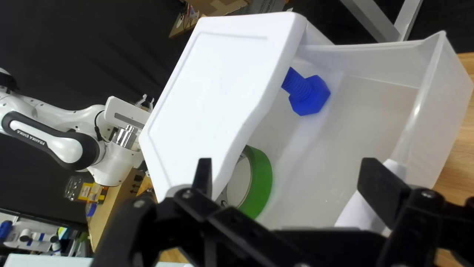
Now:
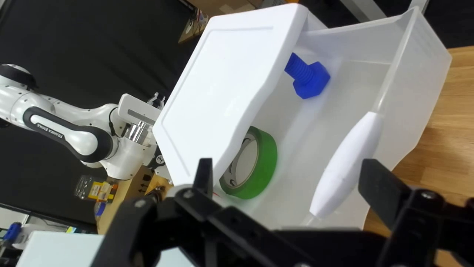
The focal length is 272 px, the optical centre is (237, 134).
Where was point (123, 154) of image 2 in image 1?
[110, 160]
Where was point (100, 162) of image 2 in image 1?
[87, 168]
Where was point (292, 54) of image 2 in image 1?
[290, 69]
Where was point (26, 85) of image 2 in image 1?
[6, 87]
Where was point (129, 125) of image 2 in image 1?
[117, 129]
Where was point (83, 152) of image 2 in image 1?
[67, 160]
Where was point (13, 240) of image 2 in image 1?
[4, 238]
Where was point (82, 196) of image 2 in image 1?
[72, 198]
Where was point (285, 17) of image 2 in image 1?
[281, 28]
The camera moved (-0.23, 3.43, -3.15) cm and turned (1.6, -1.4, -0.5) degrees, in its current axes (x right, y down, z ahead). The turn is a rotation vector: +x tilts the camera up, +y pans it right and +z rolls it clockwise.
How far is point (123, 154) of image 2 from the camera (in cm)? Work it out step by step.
Same point in image 1: (110, 160)
Lens distortion: small
Corrected for the turn = (110, 160) rotated by (-1.6, 1.4, 0.5) degrees = (117, 166)
Disparity in y = 166 − 154 = 12 px
Pixels from centre = 166 − 134 = 32 px
Depth = (focal length × move down − pixels from centre × move ahead) / disparity = (272 × 3.43 − 32 × (-3.15)) / 12 = (932.96 − (-100.8)) / 12 = 1033.76 / 12 = 86.1 cm
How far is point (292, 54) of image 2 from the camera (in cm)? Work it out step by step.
Same point in image 1: (290, 69)
Lens distortion: small
Corrected for the turn = (290, 69) rotated by (-1.6, 1.4, 0.5) degrees = (297, 77)
Disparity in y = 77 − 54 = 23 px
Pixels from centre = 77 − 134 = -57 px
Depth = (focal length × move down − pixels from centre × move ahead) / disparity = (272 × 3.43 − (-57) × (-3.15)) / 23 = (932.96 − 179.55) / 23 = 753.41 / 23 = 32.8 cm
